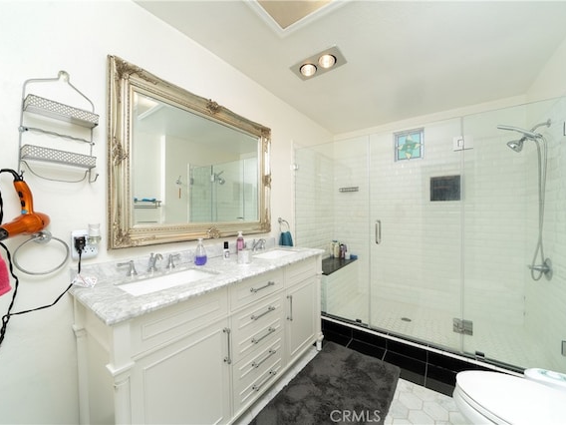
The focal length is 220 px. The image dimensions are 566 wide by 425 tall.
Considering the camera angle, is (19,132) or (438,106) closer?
(19,132)

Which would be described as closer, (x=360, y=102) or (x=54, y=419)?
(x=54, y=419)

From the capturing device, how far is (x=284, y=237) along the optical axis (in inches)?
91.5

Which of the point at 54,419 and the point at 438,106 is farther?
the point at 438,106

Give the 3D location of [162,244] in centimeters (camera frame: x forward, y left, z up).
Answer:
(147, 77, -21)

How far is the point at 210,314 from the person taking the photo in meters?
1.11

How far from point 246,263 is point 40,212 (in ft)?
3.42

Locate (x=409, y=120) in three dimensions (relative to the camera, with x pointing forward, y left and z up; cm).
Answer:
(288, -166, 121)

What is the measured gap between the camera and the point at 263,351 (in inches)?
55.8

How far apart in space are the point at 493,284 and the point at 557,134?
54.8 inches

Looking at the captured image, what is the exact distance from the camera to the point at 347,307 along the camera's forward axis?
2.50 m

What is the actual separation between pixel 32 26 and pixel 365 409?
263cm

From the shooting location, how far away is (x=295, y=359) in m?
1.70

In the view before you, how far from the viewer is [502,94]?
2226mm

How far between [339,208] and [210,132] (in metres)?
1.94

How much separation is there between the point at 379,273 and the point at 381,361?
1075 millimetres

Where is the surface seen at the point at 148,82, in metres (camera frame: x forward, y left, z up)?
(1.38, 0.81, 0.79)

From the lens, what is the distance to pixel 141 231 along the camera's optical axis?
1352mm

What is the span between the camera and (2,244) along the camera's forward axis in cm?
96

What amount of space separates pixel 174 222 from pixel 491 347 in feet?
8.76

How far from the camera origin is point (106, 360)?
916 millimetres

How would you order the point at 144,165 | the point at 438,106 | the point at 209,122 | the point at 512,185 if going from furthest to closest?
the point at 438,106 > the point at 512,185 > the point at 209,122 > the point at 144,165

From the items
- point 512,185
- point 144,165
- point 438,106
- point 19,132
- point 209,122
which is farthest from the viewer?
point 438,106
